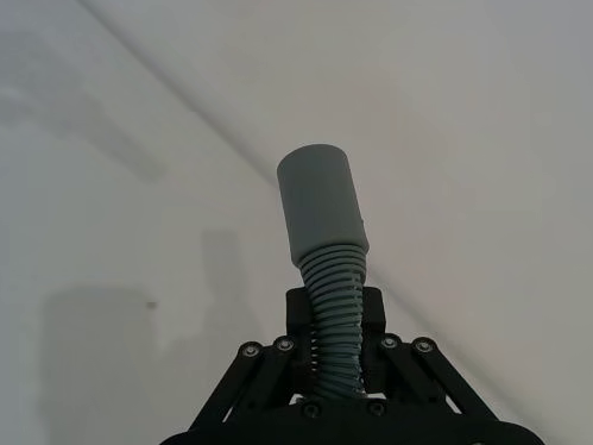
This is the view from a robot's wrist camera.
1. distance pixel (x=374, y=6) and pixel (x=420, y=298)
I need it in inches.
I get 8.5 inches.
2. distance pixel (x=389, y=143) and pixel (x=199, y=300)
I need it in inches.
I get 7.4 inches.
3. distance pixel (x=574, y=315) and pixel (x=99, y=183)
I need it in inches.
I get 13.3 inches.
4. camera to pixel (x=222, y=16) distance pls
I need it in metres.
0.404 metres, roughly.
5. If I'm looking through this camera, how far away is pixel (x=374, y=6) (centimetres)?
The camera is 35.2 centimetres from pixel (x=374, y=6).
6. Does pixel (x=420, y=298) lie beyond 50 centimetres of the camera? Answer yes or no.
No.
